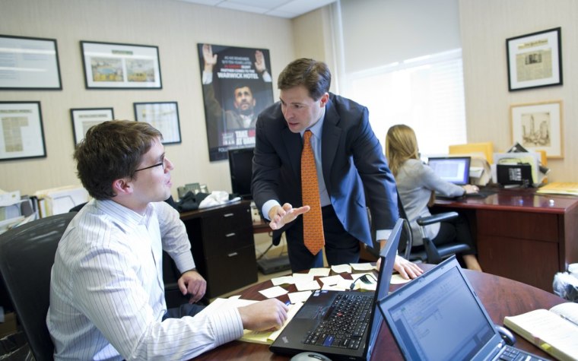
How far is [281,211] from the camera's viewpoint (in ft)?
4.75

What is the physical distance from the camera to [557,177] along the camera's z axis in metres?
3.03

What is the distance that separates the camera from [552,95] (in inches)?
116

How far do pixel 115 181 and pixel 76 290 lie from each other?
0.32 m

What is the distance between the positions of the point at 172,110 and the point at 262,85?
118 centimetres

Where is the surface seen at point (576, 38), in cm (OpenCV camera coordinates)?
(202, -100, 278)

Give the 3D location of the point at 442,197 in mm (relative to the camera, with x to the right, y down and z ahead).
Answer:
(1158, 126, 2982)

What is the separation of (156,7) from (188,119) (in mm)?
1094

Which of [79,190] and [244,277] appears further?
[244,277]

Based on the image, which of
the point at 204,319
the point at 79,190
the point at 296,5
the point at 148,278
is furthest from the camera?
the point at 296,5

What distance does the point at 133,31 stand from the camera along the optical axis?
363cm

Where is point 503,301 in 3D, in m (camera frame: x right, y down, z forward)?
(0.61, 0.34, 1.12)

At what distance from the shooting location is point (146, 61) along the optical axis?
370cm

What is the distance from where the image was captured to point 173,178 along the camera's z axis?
388cm

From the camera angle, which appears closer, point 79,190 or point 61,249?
point 61,249

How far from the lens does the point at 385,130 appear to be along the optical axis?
434 centimetres

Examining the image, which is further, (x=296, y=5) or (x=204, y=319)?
(x=296, y=5)

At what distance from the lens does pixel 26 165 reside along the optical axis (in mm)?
3107

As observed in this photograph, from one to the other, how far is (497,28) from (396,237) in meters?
2.91

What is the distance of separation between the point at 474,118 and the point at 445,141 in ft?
1.65

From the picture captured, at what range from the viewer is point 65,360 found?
112 cm

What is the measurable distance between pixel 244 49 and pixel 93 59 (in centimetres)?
162

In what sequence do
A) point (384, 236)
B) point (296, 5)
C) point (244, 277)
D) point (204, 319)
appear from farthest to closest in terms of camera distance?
1. point (296, 5)
2. point (244, 277)
3. point (384, 236)
4. point (204, 319)
